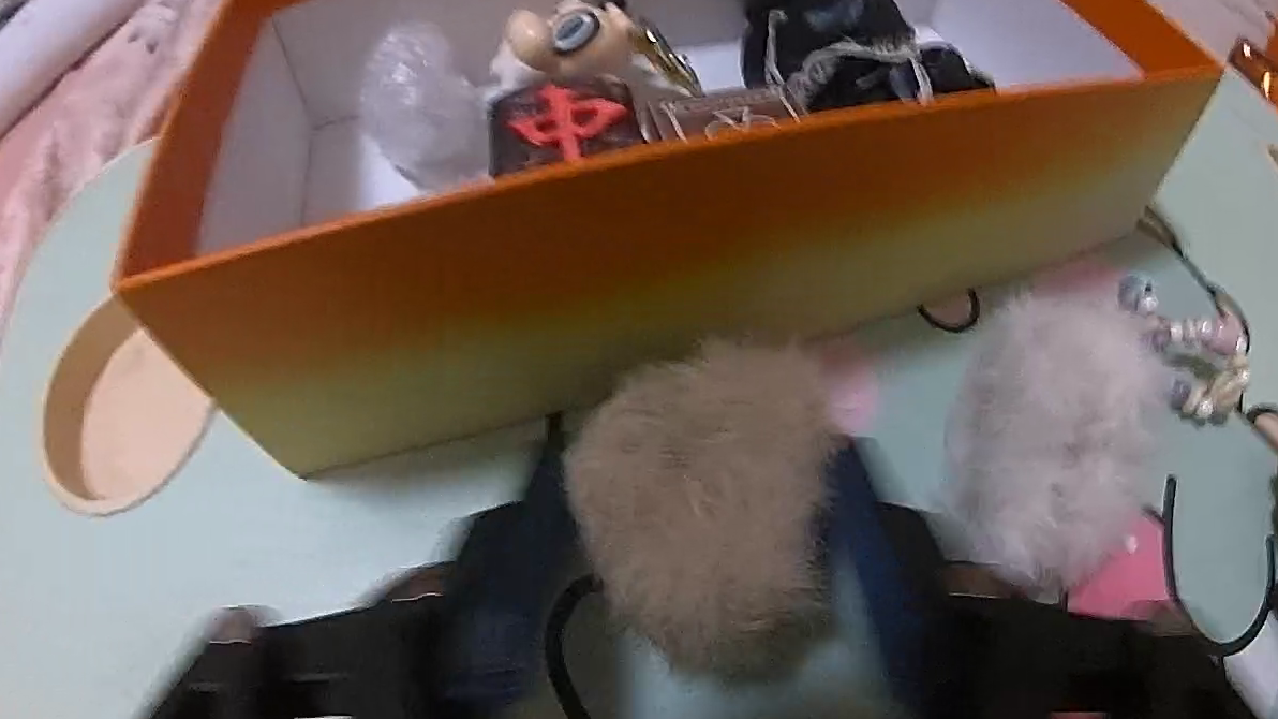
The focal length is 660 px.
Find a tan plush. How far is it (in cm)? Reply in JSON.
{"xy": [698, 473], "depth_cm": 10.6}
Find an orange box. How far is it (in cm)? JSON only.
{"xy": [353, 313], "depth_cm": 9.2}
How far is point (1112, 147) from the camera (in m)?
0.136
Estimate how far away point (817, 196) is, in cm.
11.1
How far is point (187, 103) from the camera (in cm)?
10.4
